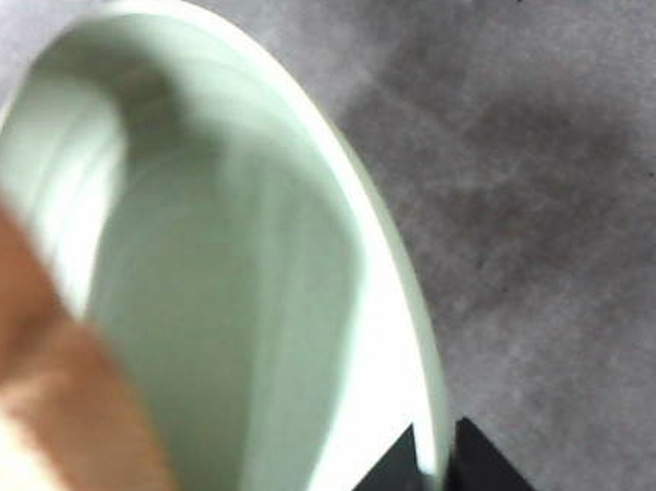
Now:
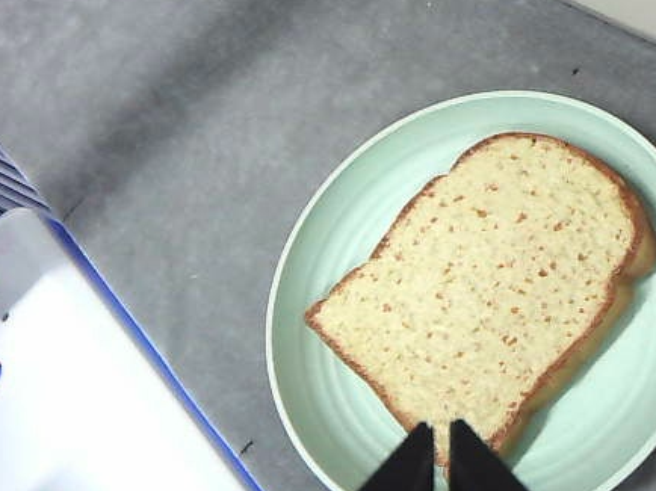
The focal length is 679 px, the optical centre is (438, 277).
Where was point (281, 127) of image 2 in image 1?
hidden
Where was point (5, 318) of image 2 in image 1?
out of view
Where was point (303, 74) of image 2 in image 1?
hidden
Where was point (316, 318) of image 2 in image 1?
hidden
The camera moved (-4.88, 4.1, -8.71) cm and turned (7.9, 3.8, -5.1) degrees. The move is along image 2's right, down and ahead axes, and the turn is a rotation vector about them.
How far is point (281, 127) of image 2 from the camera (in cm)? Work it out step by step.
Same point in image 1: hidden, so can't triangulate
Depth by eye ≈ 40.6 cm
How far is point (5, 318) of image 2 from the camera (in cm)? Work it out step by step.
Same point in image 1: out of view, so can't triangulate
Depth by eye ≈ 43.6 cm
